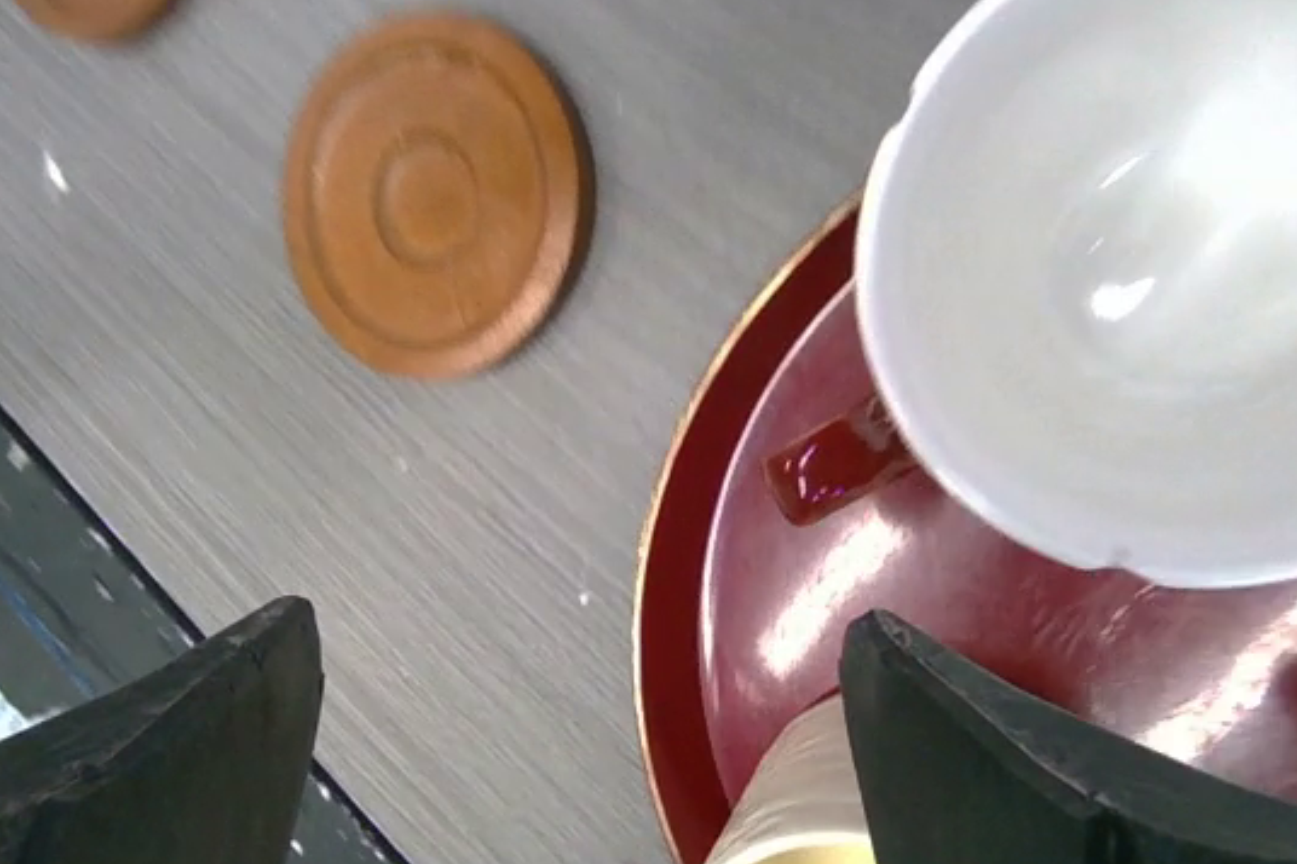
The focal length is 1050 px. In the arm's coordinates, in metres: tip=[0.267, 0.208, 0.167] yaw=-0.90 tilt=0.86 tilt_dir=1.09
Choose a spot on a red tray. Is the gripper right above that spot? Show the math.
Red tray: pixel (1286, 683)
Going straight down, the gripper lands at: (825, 511)
Offset right in the image ≈ 0.110 m
Offset up in the image ≈ -0.035 m
Image right, in the arm's axes = (cos(yaw), sin(yaw)) = (cos(-0.90), sin(-0.90)) = (0.622, -0.783)
Image up, in the arm's axes = (-sin(yaw), cos(yaw)) = (0.783, 0.622)
Move = offset right · image right + offset up · image up = 0.110 · (0.622, -0.783) + (-0.035) · (0.783, 0.622) = (0.041, -0.108) m
Target = tip + move = (0.267, 0.208) + (0.041, -0.108) = (0.308, 0.100) m
Length of the move = √(0.041² + (-0.108)²) = 0.116 m
Lined up (within 0.02 m)? 0.116 ≥ 0.02, so no
